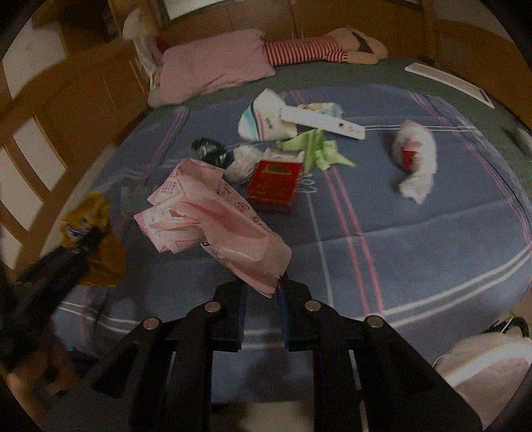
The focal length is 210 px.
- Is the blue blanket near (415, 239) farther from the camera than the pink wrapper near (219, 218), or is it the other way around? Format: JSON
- {"value": "blue blanket"}
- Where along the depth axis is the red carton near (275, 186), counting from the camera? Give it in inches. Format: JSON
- {"value_in": 9.2}
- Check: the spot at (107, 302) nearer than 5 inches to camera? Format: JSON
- {"value": false}
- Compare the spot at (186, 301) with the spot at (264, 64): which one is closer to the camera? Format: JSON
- {"value": "spot at (186, 301)"}
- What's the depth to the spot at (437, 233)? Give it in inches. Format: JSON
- {"value_in": 6.7}
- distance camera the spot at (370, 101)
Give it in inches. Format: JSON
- {"value_in": 15.2}
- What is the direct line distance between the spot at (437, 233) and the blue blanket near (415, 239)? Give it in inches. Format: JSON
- {"value_in": 1.4}
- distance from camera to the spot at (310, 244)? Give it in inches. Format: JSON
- {"value_in": 8.0}
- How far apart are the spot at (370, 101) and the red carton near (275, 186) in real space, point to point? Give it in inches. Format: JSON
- {"value_in": 14.8}
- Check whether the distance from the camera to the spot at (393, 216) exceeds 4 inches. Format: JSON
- {"value": true}
